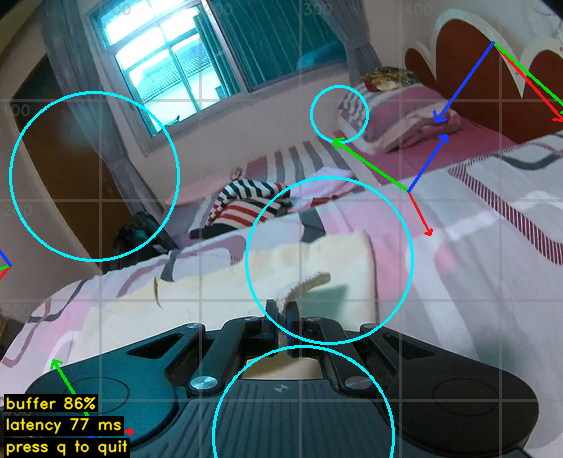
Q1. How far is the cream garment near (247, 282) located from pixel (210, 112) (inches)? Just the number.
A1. 68.8

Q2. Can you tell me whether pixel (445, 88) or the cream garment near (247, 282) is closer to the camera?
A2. cream garment near (247, 282)

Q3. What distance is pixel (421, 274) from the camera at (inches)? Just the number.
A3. 8.2

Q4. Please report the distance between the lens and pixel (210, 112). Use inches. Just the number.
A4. 65.3

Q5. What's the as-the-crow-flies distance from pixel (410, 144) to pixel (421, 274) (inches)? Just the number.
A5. 42.7

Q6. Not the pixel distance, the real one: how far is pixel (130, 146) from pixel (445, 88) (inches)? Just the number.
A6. 87.2

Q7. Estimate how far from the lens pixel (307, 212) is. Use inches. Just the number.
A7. 14.6

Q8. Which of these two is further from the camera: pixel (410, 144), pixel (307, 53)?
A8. pixel (307, 53)

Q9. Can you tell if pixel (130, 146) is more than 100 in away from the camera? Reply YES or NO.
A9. NO.

